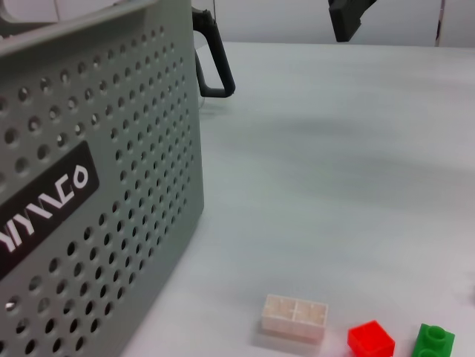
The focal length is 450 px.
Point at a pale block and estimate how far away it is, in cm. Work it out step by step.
Location: (296, 317)
Endpoints: (262, 311), (325, 325)
Size in pixels = √((325 − 262)² + (325 − 311)²) = 65 px
Actual size ≈ 3.2 cm
Distance = focal length × actual size / size in pixels = 450 × 3.2 / 65 = 22.2 cm
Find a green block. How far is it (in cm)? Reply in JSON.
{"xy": [434, 341], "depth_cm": 21.2}
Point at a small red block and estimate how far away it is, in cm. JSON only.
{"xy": [370, 340], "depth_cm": 21.4}
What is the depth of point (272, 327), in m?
0.232
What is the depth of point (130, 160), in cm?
20.9
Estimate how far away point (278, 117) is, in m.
0.495
